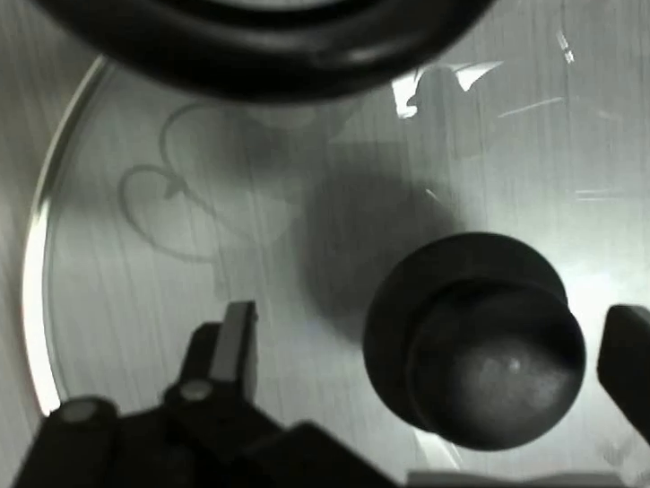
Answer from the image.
Input: If the photo is cropped starting at the upper edge, would the lid be removed before the dark knob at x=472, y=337?
Output: yes
Input: If we keep only the pixel columns to the right of the dark knob's center, is the black loop handle's center kept?
Output: no
Input: If the dark knob drifted to the right in the image and the black loop handle didn't move, would the two get closer horizontally?
Output: no
Input: With only the camera's flash lighting them and equally reflective surfaces, which should I tell someone will look brighter, the black loop handle or the dark knob?
Output: the black loop handle
